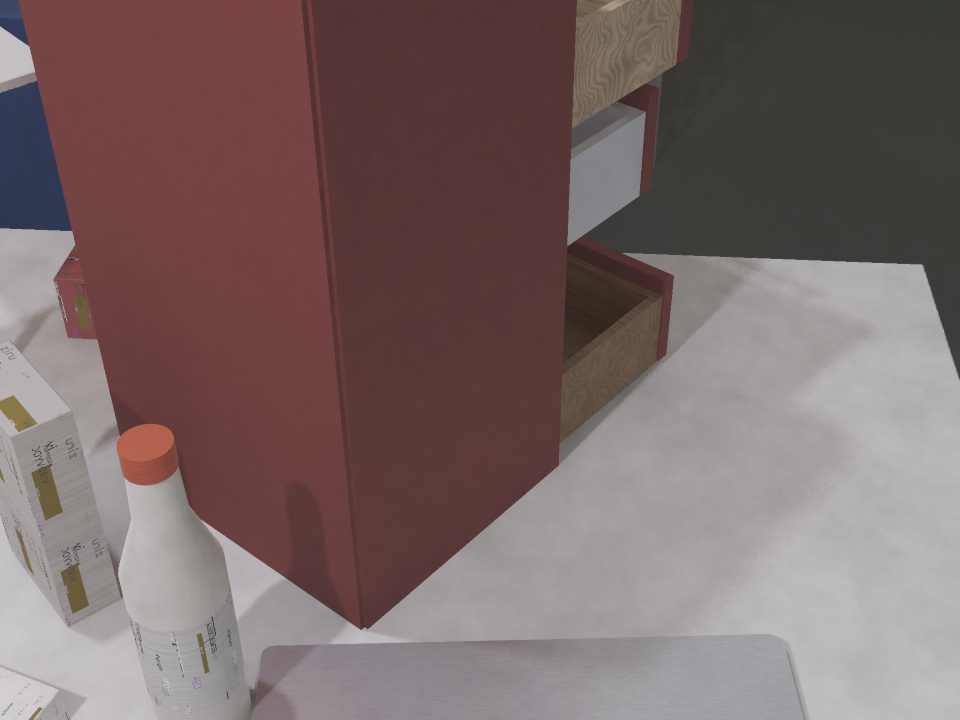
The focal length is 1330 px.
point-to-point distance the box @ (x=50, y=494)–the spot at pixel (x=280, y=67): 0.338 m
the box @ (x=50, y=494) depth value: 0.836 m
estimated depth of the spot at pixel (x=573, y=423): 1.041 m
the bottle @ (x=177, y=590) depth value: 0.735 m
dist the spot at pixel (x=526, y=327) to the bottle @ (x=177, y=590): 0.300 m
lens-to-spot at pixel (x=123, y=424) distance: 0.991 m
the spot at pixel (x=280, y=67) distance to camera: 0.658 m
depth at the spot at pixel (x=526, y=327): 0.902 m
